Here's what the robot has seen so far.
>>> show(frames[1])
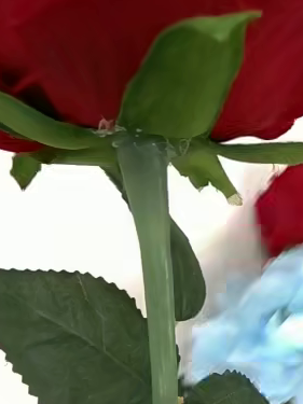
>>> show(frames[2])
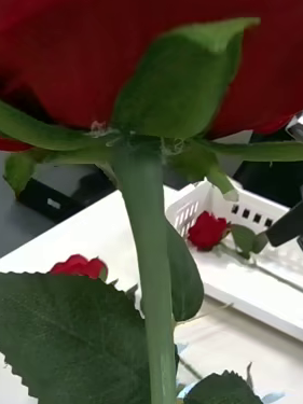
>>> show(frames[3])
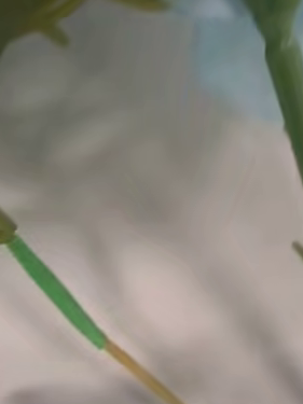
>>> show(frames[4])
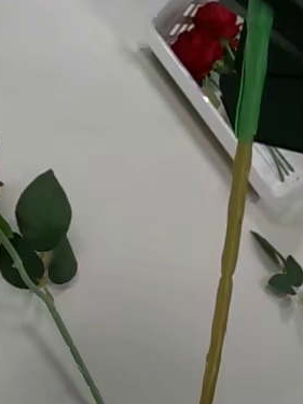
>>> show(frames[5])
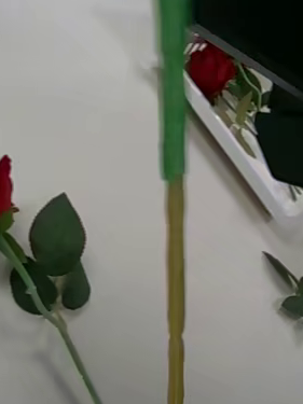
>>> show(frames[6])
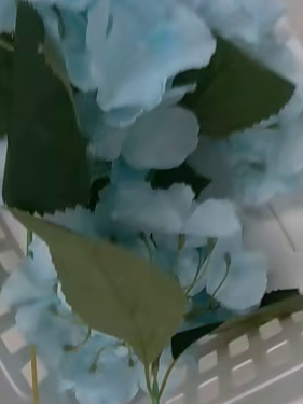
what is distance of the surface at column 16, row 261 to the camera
32.6 cm
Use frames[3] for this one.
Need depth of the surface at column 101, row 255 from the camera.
11.3 cm
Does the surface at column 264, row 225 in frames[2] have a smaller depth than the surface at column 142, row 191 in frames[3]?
nope
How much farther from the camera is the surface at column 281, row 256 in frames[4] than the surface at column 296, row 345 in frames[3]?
47.7 cm
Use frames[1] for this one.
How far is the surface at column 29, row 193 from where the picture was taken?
27.9 cm
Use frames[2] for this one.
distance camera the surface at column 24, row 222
228.6 cm
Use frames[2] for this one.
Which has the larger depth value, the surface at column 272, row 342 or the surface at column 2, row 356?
the surface at column 272, row 342
